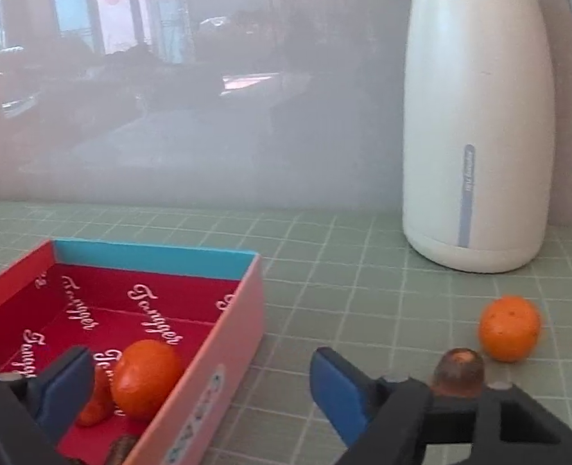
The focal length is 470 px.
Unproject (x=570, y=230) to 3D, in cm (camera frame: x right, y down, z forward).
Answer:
(28.3, -0.4, 41.2)

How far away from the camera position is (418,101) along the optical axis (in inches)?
13.62

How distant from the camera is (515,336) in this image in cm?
25.0

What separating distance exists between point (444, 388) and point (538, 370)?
74 mm

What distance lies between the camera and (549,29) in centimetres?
37.3

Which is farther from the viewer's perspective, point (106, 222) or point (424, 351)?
point (106, 222)

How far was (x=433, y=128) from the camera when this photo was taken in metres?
0.339

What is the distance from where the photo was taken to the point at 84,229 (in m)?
0.490

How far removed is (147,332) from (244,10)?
0.338 meters

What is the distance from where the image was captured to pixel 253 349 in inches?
11.30

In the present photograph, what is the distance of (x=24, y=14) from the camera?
52.9cm

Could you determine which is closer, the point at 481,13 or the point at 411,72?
the point at 481,13

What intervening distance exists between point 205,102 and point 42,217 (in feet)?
0.804

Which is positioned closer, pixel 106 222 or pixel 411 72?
pixel 411 72

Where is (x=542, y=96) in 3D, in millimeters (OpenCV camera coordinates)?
(195, -100, 311)

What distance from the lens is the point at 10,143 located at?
0.616m

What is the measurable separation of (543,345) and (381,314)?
0.116 metres
